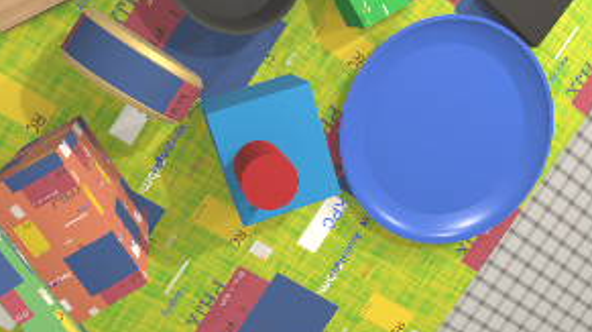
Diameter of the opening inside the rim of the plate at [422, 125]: 18 centimeters
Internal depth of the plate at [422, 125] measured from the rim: 1 centimeter
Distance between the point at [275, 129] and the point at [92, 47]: 12 centimeters
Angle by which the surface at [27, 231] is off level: 0 deg
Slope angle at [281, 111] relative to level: 0 deg
